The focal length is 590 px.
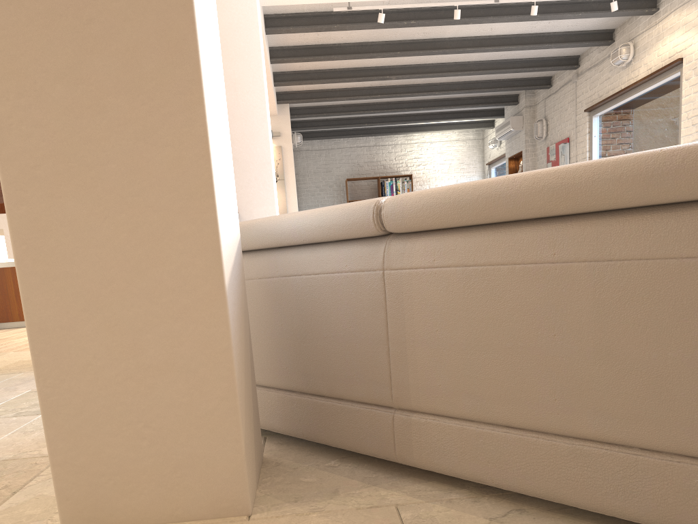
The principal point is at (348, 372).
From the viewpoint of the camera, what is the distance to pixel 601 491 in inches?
46.7

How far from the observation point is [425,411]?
1487mm

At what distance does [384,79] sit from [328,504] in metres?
7.66

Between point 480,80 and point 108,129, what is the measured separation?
8.72 metres

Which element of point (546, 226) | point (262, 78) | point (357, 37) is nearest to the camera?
point (546, 226)

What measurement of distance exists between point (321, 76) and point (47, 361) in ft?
24.6

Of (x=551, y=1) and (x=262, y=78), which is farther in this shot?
(x=551, y=1)

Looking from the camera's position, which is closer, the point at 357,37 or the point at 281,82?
the point at 357,37

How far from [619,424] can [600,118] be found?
25.9 feet

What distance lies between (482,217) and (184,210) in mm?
645

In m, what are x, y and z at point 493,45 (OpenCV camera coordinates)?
(1.71, -3.85, 7.00)

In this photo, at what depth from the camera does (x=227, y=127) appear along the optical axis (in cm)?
164

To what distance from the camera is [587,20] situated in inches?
264

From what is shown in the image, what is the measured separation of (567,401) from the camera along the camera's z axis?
47.4 inches

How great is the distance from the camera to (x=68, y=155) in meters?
1.26

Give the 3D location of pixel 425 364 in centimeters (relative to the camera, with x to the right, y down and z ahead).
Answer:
(19, -2, 145)

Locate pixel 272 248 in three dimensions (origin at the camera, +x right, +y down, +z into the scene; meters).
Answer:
(-0.24, -0.39, 1.86)

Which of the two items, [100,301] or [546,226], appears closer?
[546,226]

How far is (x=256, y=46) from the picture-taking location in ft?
15.3

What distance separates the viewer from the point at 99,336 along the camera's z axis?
133cm

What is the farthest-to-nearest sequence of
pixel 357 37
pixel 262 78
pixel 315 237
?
pixel 357 37
pixel 262 78
pixel 315 237

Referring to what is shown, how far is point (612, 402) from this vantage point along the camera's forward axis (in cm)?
114

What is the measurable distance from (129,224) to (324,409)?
29.6 inches
